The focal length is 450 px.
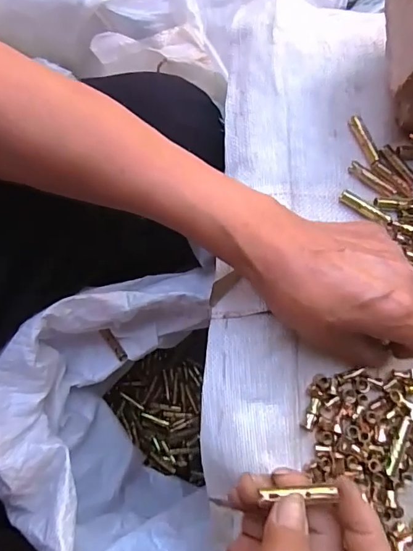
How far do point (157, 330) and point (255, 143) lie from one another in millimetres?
205

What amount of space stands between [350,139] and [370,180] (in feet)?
0.120

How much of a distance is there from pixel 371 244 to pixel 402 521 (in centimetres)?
18.4

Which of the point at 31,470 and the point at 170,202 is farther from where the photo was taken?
the point at 31,470

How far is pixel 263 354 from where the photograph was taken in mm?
314

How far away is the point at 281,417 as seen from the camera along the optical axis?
0.305 metres

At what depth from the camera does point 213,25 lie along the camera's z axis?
1.685 ft

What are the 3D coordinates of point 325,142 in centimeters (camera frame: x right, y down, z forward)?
(9.3, -10.5, 34.7)

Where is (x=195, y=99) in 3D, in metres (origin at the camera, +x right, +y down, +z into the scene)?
(-0.010, -0.152, 0.382)

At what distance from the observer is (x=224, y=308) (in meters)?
0.329

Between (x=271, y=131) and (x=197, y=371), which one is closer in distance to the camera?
(x=271, y=131)

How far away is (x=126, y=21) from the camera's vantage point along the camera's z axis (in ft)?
1.779

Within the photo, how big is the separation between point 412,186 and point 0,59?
0.951 ft

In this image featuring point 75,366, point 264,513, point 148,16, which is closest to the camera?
point 264,513

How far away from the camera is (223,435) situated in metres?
0.307

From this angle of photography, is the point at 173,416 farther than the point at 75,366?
Yes

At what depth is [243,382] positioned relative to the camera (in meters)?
0.312

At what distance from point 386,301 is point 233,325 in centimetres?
11.0

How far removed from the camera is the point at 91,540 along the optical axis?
40.2cm

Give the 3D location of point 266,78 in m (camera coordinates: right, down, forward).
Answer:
(0.047, -0.156, 0.349)

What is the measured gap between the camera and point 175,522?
428mm

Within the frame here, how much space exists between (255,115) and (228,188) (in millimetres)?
120

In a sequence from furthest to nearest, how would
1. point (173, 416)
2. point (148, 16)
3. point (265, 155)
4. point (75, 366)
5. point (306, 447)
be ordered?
1. point (173, 416)
2. point (148, 16)
3. point (75, 366)
4. point (265, 155)
5. point (306, 447)
